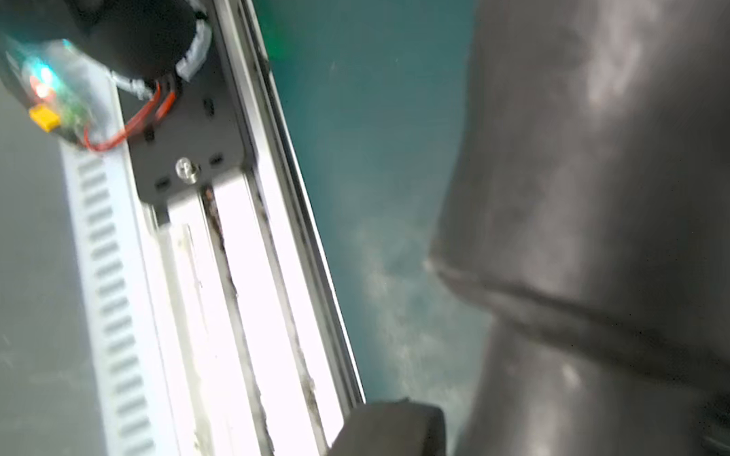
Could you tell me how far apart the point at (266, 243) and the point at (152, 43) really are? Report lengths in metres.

About 0.127 metres, straight-line.

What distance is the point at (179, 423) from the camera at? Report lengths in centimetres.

Estimated at 29.9 centimetres.

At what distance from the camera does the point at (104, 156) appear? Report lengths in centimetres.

The point at (104, 156) sits about 35.6 centimetres away.

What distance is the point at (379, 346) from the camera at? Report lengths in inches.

Depth: 10.8 inches.

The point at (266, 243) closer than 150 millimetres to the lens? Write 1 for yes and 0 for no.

0

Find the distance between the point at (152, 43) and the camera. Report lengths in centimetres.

About 30.0 centimetres from the camera.

